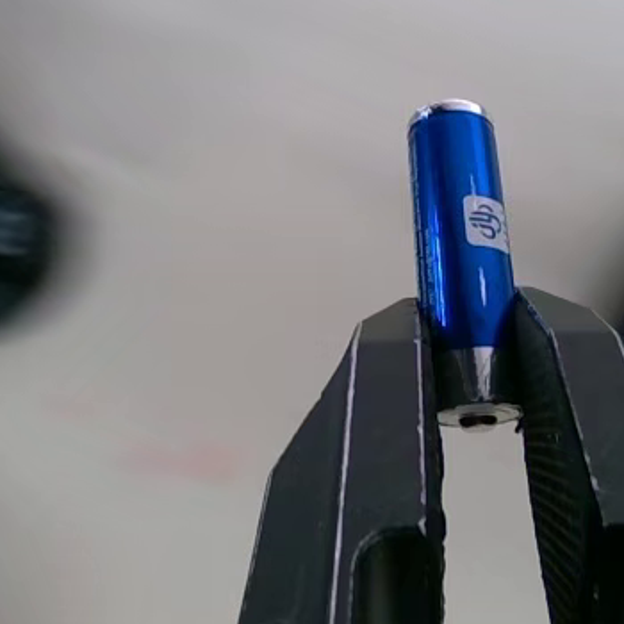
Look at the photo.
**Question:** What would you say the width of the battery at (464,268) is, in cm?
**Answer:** 1.3 cm.

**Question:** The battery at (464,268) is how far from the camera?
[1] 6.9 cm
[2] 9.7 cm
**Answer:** [2]

